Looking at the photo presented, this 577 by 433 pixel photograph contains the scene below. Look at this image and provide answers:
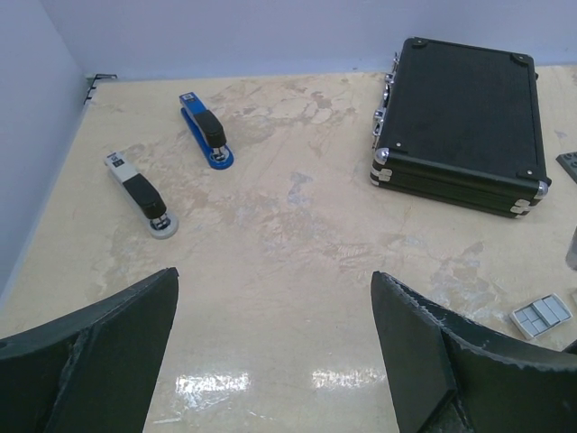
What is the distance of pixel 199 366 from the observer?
14.13 inches

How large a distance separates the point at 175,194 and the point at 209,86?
0.791ft

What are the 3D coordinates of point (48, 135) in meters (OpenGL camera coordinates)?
(-0.381, 0.130, -0.539)

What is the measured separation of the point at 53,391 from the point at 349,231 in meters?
0.396

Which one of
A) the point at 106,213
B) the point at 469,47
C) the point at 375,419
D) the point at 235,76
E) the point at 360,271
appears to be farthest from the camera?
the point at 235,76

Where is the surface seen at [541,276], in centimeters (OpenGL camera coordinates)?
(29.1, -6.7, -41.0)

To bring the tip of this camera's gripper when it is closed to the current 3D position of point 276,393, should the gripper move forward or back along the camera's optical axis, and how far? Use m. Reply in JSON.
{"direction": "forward", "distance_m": 0.196}

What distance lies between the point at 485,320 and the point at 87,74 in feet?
2.493

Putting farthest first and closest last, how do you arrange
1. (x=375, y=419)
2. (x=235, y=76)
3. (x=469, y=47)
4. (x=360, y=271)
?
(x=235, y=76) > (x=469, y=47) > (x=360, y=271) > (x=375, y=419)

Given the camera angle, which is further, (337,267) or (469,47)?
(469,47)

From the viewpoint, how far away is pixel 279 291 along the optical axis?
0.404 meters

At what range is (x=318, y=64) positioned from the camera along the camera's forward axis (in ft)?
2.121

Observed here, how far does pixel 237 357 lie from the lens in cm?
36.4

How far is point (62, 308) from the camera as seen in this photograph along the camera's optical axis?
394 millimetres

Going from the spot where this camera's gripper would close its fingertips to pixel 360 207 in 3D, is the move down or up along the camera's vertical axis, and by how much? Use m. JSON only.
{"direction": "up", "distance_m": 0.040}

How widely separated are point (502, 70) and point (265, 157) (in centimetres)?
38.7

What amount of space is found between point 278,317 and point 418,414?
0.302m

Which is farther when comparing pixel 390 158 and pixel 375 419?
pixel 390 158

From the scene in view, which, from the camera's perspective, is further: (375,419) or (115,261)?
(115,261)

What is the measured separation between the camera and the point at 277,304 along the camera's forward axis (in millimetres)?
395

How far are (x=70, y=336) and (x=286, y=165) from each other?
0.447m

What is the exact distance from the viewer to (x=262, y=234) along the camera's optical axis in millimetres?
447

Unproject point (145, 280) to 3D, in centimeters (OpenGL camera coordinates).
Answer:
(-5.3, -2.2, -12.5)

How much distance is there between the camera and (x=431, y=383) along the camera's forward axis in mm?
87

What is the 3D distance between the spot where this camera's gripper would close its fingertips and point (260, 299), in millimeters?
261

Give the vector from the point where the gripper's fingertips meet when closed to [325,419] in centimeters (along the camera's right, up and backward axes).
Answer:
(3.8, -16.6, -18.3)

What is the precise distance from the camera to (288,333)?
14.85 inches
